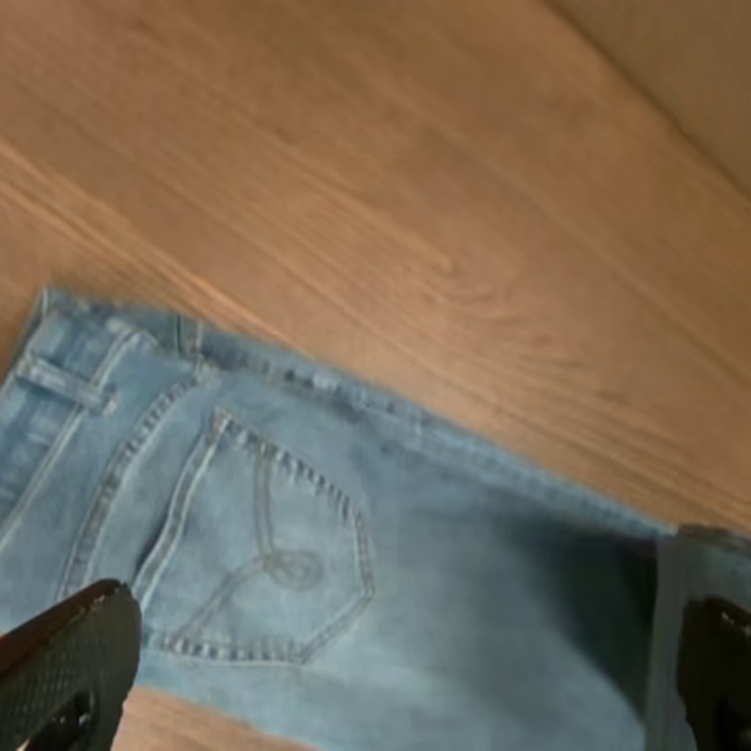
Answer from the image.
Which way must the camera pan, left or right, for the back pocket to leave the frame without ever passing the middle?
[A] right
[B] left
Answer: [A]
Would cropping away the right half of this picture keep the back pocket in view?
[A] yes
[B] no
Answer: [A]
